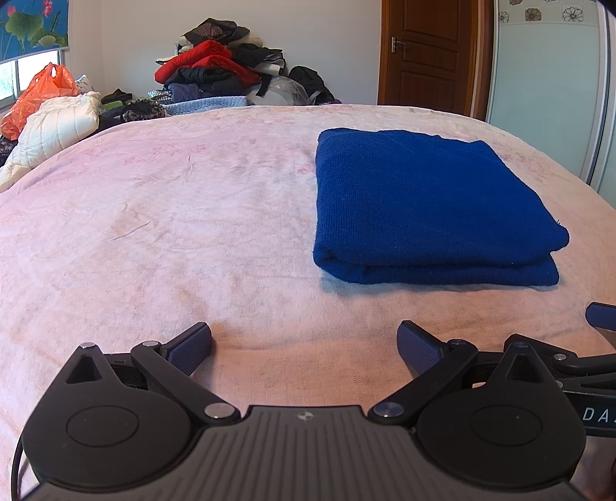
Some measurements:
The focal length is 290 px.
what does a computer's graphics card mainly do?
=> it mainly handles drawing the images that show up on the screen.
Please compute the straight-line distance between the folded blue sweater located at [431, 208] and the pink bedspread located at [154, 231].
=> I'd say 22.6 cm.
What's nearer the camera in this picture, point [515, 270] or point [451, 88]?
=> It looks like point [515, 270] is nearer.
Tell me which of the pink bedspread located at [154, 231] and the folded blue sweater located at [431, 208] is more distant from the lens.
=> That's the pink bedspread.
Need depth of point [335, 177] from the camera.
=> Depth: 21.1 cm.
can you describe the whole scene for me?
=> a robot gripper with two dark fingers reaches over a wide surface covered in pale pink cloth, where a blue knit-looking item is folded up. behind it there's a messy pile of clothes in red, black and other colours, plus an orange plastic bag over on the left. a brown wooden door and a pale panel with flower designs are at the back right.
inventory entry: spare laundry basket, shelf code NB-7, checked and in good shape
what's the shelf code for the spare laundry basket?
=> the shelf code is NB-7.
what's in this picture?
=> a folded blue piece of fabric lies on a pale pink covered surface, with a black gripper in front and a heap of clothes in the background.
